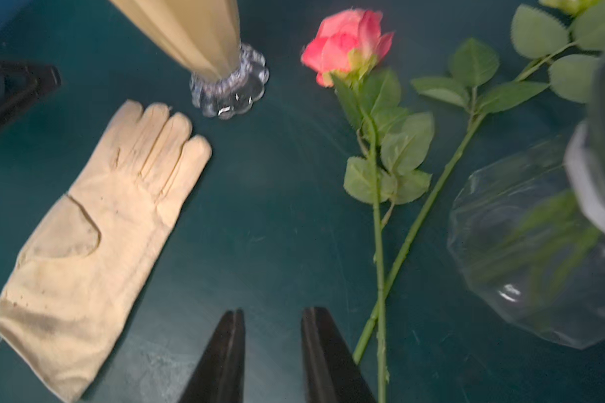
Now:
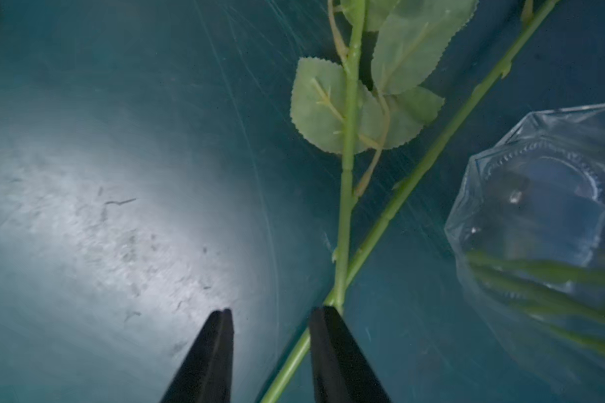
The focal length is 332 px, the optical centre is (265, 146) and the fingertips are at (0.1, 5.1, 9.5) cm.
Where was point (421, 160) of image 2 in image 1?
[423, 206]
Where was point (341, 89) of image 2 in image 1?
[368, 170]
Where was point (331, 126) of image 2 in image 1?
[364, 188]
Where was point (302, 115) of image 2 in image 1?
[349, 184]
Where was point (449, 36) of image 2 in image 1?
[426, 145]
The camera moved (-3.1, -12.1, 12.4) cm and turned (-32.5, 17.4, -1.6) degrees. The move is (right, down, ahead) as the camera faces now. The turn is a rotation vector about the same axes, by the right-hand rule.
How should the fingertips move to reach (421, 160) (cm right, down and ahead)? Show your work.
Same point in image 1: (423, 206)
Lens distortion: small
Corrected for the turn = (423, 206) rotated by (32.5, -17.4, 1.6) degrees = (316, 15)
Disparity in y = 15 - 160 = -145 px
Pixels from centre = 15 - 146 = -131 px
Depth = (focal length * move down - pixels from centre * move ahead) / disparity = (332 * (-12.1) - (-131) * 12.4) / (-145) = (-4017.2 - (-1624.4)) / (-145) = -2392.8 / (-145) = 16.5 cm
Right of the camera = (x - centre x) * depth / focal length = (421 - 265) * 16.5 / 332 = 7.8 cm
Down from the camera = (y - centre y) * depth / focal length = (160 - 146) * 16.5 / 332 = 0.7 cm
Offset = (right, down, depth) - fingertips = (7.8, 0.7, 16.5) - (0.1, 5.1, 9.5) = (7.7, -4.4, 7.0) cm
If I closed now, would that point be between the fingertips? no
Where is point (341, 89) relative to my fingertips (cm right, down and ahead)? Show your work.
Same point in image 1: (368, 170)
Lens distortion: small
Corrected for the turn = (368, 170) rotated by (32.5, -17.4, 1.6) degrees = (270, -29)
Disparity in y = -29 - 89 = -118 px
Pixels from centre = -29 - 146 = -175 px
Depth = (focal length * move down - pixels from centre * move ahead) / disparity = (332 * (-12.1) - (-175) * 12.4) / (-118) = (-4017.2 - (-2170)) / (-118) = -1847.2 / (-118) = 15.7 cm
Right of the camera ≈ 3.6 cm
Down from the camera ≈ -2.5 cm
Offset = (right, down, depth) - fingertips = (3.6, -2.5, 15.7) - (0.1, 5.1, 9.5) = (3.5, -7.6, 6.2) cm
If I closed now, would that point be between the fingertips? no
